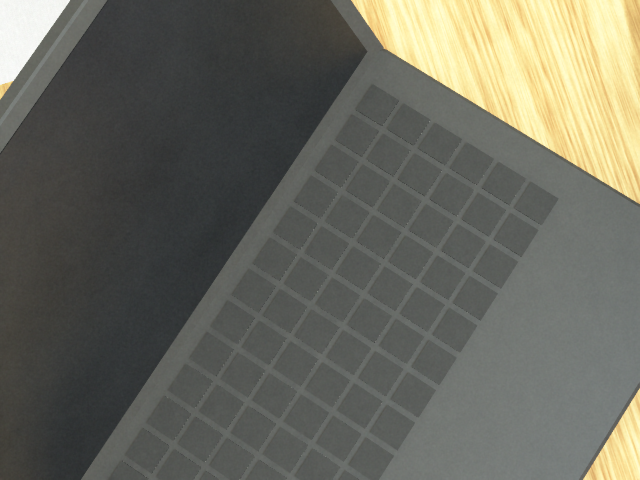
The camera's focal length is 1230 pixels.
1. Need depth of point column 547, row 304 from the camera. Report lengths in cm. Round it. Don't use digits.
Sixty-one centimetres
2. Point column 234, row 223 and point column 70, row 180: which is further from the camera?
Point column 234, row 223
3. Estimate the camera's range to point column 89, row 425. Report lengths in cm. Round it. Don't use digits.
Fifty-nine centimetres
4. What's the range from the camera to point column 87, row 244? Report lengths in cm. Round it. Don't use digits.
Fifty-three centimetres
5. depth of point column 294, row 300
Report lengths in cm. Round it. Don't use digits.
Sixty-two centimetres
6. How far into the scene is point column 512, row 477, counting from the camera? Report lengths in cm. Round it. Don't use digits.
Sixty centimetres
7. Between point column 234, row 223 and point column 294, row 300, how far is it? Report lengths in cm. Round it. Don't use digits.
Five centimetres
